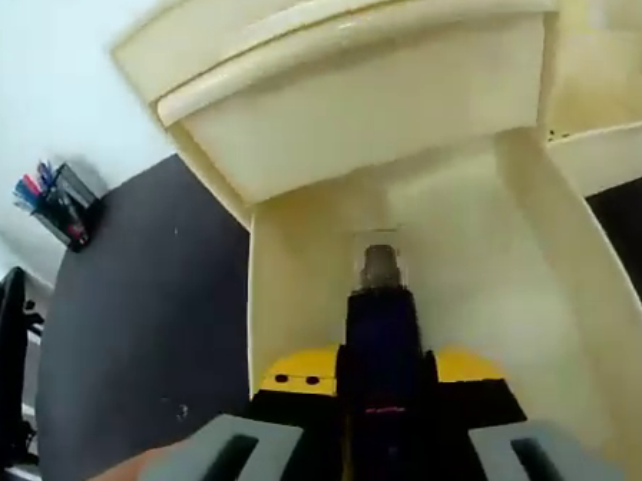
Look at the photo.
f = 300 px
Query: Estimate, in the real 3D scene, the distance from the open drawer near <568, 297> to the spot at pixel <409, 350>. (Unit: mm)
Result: 74 mm.
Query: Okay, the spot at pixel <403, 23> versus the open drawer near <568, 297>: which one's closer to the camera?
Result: The spot at pixel <403, 23>.
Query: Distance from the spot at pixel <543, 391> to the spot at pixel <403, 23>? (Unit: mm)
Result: 143 mm.
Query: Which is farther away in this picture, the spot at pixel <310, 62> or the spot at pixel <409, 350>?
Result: The spot at pixel <409, 350>.
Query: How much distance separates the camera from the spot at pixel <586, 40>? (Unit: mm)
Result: 97 mm.
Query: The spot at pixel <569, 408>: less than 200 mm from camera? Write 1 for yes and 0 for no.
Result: 1
